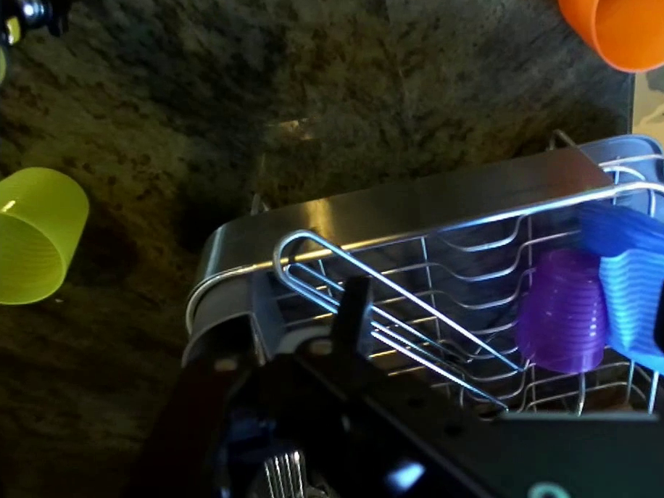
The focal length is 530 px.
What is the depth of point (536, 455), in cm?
7.7
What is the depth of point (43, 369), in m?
0.51
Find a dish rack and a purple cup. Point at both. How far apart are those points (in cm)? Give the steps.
Dish rack: pixel (409, 204), depth ≈ 36.7 cm
Purple cup: pixel (564, 313), depth ≈ 42.3 cm
Gap across the image ≈ 14.8 cm
Depth gap = 42.3 − 36.7 = 5.6 cm
Distance = √(gap across the image² + depth gap²) = √(14.8² + 5.6²) = 15.8 cm
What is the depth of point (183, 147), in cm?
41.0
